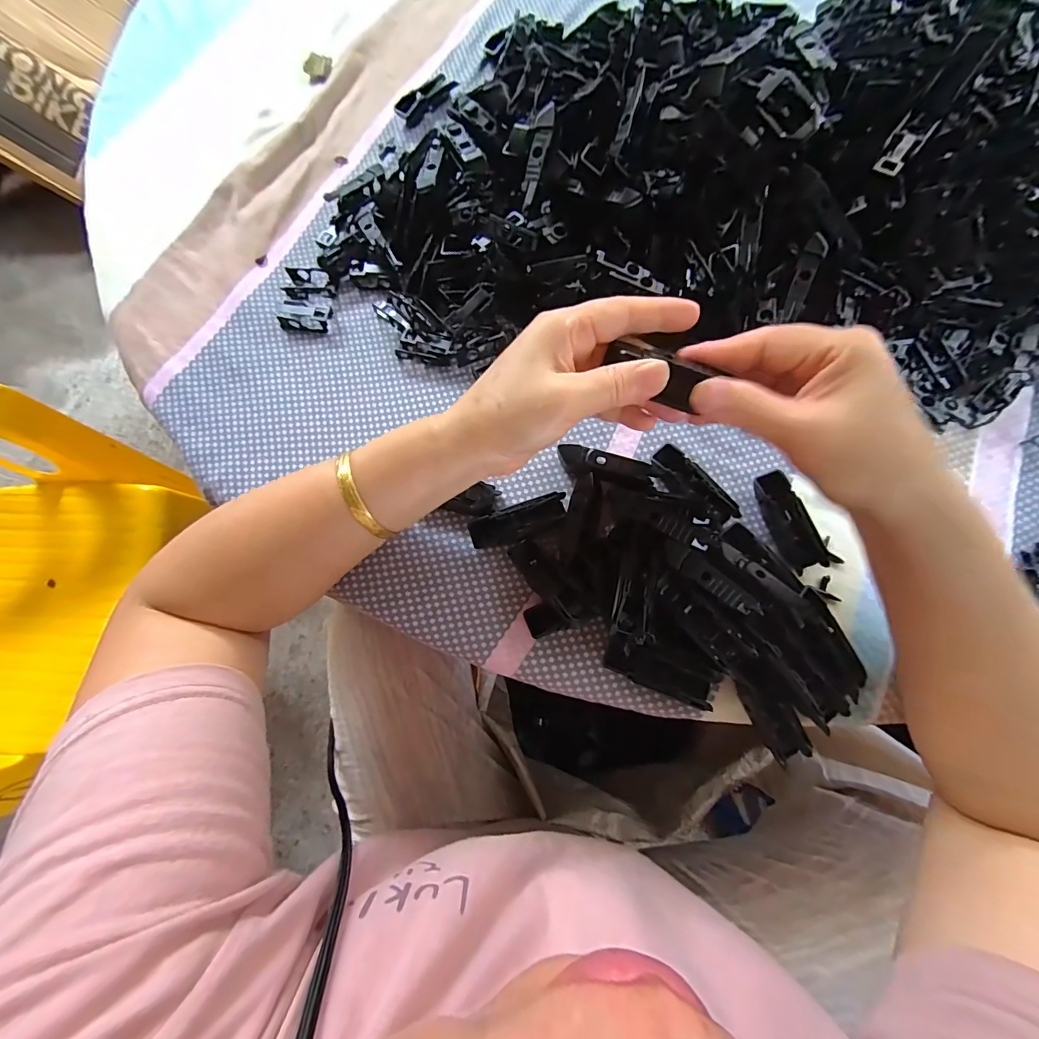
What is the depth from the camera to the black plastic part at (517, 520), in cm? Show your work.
Edges: (472, 540), (564, 506)
True size across the view ≈ 6.5 cm
Size in pixels = √((564 - 472)² + (540 - 506)²) = 98 px
Focal length ≈ 440 px
Depth = focal length × true size / size in pixels = 440 × 6.5 / 98 = 29.2 cm
